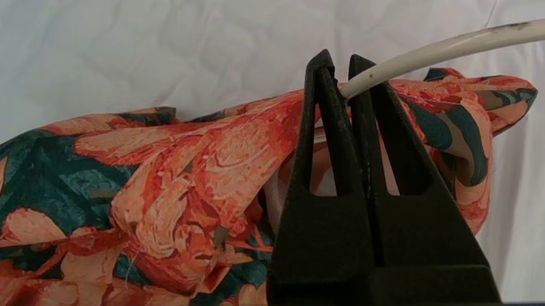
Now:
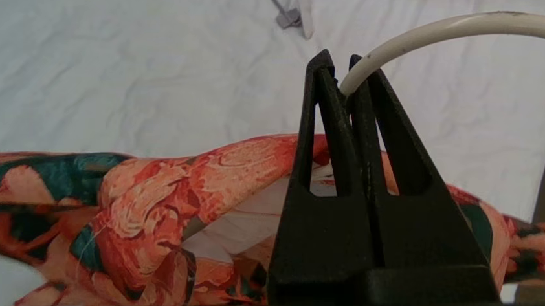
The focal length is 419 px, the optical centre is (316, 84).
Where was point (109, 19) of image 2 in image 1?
out of view
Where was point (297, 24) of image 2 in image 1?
out of view
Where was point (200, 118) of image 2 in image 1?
out of view
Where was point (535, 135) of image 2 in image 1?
out of view
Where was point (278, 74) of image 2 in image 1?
out of view
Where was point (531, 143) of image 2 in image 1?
out of view
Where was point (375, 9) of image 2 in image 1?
out of view
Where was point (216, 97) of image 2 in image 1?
out of view
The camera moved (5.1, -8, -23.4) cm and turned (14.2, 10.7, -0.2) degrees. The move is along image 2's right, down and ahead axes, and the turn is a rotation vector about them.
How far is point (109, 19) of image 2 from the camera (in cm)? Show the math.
Match in image 1: out of view, so can't triangulate
Depth by eye ≈ 83.6 cm
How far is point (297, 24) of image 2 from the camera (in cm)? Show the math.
Match in image 1: out of view, so can't triangulate
Depth by eye ≈ 89.4 cm
